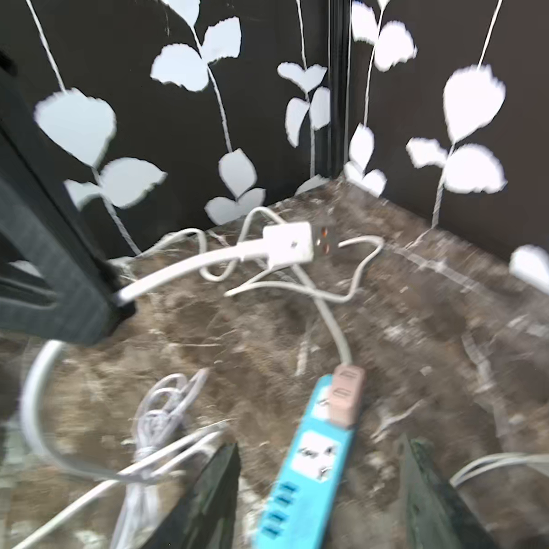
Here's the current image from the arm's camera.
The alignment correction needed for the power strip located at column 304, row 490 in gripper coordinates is 1.0 cm to the left and 18.3 cm down.
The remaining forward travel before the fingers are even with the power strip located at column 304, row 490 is 10.2 cm.
